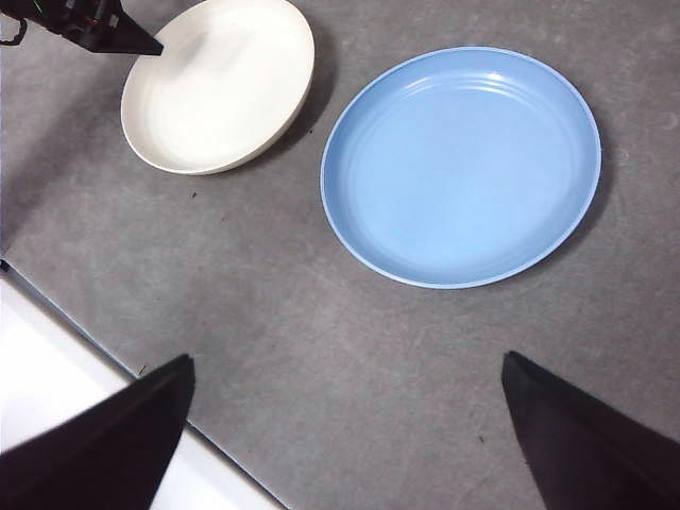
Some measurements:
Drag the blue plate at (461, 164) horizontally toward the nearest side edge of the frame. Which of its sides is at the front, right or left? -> Right.
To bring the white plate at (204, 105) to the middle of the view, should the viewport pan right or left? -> Left.
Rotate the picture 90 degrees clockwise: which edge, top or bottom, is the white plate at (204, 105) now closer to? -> Top.
